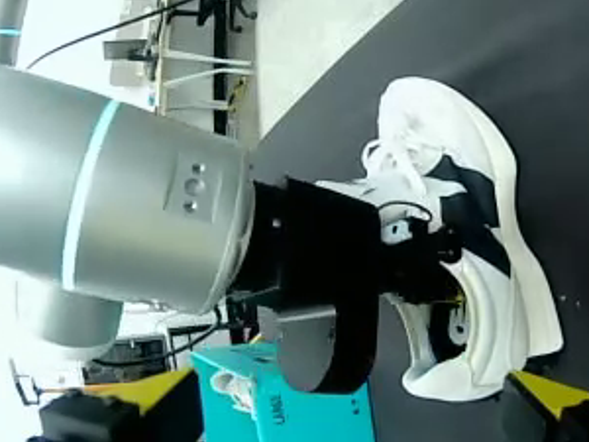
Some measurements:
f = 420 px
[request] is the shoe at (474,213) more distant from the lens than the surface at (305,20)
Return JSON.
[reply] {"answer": false}
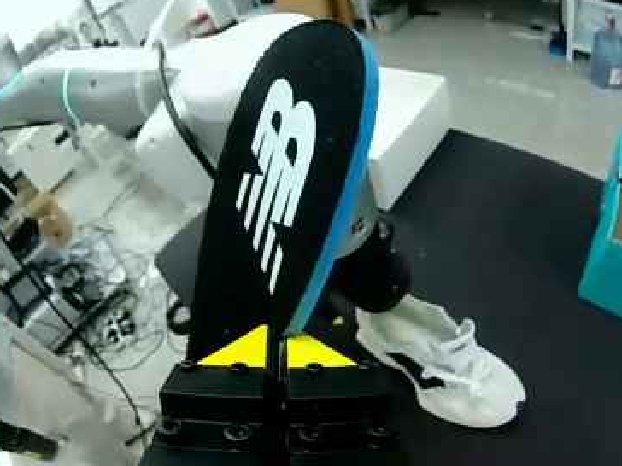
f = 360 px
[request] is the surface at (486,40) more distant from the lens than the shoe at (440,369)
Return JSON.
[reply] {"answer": true}
